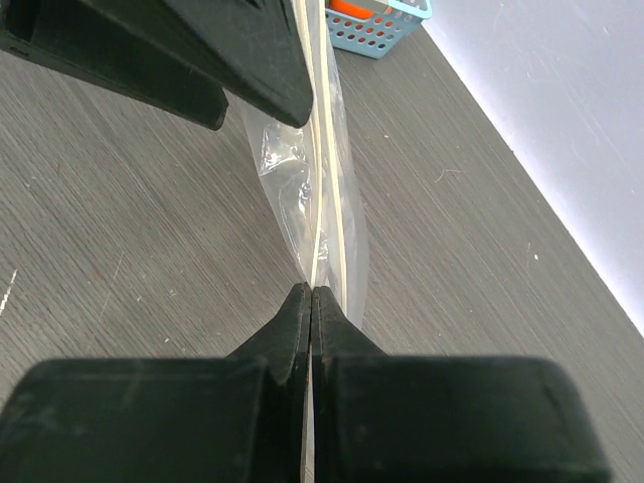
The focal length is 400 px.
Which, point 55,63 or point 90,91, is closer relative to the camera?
point 55,63

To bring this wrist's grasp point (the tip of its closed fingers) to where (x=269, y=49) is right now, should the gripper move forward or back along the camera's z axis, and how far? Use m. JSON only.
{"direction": "back", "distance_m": 0.039}

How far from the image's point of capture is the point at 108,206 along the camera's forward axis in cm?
28.2

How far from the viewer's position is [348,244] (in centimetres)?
16.1

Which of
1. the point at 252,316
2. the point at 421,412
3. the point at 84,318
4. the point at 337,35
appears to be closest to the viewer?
the point at 421,412

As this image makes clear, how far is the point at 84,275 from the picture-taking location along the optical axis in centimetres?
26.1

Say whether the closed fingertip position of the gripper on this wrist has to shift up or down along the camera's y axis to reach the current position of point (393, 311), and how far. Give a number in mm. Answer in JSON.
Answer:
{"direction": "down", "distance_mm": 44}

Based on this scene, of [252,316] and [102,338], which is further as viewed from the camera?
[252,316]

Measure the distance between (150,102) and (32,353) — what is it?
183mm

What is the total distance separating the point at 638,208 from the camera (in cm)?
53.6

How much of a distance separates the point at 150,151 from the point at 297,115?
8.87 inches

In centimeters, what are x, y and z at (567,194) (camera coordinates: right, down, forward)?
(37.3, -7.7, 58.4)

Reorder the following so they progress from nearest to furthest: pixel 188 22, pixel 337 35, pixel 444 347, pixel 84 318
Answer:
pixel 188 22 < pixel 84 318 < pixel 444 347 < pixel 337 35

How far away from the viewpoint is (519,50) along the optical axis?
0.53 meters

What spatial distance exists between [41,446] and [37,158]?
304 millimetres

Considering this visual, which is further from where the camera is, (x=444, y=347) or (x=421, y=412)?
(x=444, y=347)

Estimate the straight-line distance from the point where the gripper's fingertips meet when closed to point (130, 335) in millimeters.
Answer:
173

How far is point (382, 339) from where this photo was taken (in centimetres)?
36.1

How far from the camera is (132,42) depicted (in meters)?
0.14

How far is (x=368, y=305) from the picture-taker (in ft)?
1.20

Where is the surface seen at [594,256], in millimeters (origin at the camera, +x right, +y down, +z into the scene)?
(420, 15, 591)

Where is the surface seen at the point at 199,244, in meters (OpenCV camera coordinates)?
(-0.090, -0.002, 0.306)

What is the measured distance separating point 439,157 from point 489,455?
0.49 meters

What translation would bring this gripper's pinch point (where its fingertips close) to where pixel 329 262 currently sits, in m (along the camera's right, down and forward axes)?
(0.007, -0.012, 0.006)

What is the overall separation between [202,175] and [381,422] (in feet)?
1.05

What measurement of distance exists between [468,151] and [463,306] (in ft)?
0.72

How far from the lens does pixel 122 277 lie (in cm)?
27.2
